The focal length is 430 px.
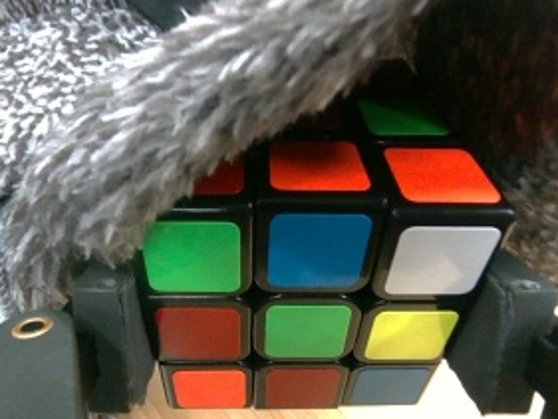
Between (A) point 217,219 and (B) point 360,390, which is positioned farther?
(B) point 360,390

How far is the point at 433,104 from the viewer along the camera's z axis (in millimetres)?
96

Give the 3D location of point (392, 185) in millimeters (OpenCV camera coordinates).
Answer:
(18, -4, 72)

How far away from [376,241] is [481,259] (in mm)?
19

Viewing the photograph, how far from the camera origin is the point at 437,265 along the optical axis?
0.246ft

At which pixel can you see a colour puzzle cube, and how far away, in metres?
(314,255), 0.073 metres

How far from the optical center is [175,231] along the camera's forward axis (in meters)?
0.069

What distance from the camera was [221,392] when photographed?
0.095 m

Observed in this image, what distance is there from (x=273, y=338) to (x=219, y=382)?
19 mm

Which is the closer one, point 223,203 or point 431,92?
point 223,203

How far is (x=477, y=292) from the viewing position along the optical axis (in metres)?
0.080

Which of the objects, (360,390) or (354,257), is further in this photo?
(360,390)

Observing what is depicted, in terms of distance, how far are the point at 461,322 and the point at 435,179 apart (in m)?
0.030

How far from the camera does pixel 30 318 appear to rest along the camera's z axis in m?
0.065

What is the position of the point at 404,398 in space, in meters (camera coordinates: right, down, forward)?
(0.029, 0.044, 0.101)

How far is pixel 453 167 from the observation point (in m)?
0.077

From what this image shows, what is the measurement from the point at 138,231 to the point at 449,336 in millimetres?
64

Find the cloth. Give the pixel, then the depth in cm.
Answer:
(165, 128), 7.5 cm

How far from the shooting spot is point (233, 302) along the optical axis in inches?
3.11
